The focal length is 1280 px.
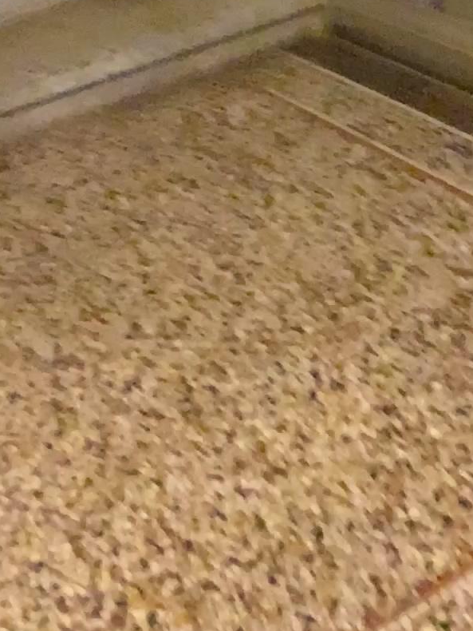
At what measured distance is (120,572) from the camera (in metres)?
1.77

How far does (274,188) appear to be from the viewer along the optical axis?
8.68 ft

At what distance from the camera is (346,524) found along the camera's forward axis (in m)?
1.78

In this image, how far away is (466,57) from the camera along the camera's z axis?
2.90 m

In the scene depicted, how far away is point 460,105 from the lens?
9.46 feet

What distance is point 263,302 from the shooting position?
228 cm

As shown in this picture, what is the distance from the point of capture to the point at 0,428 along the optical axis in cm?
208

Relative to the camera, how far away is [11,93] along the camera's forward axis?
115 inches
